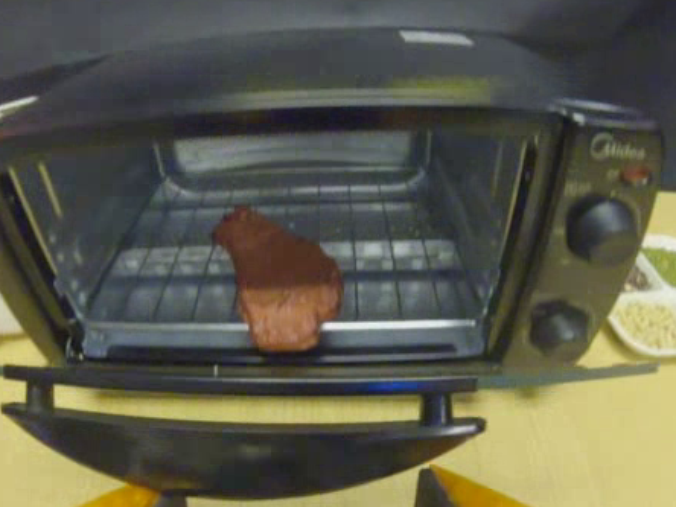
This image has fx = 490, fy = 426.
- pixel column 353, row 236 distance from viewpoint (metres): 0.347
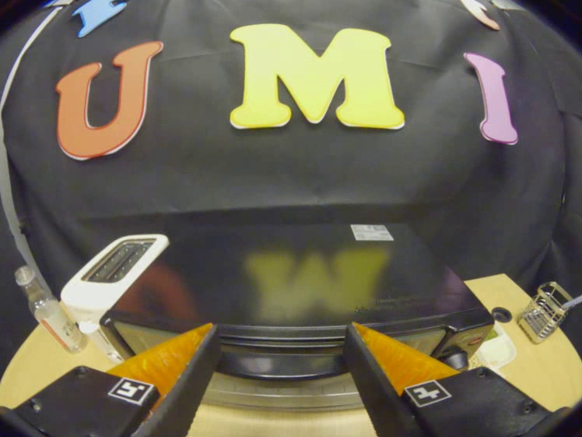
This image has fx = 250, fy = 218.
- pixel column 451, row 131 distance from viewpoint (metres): 0.439
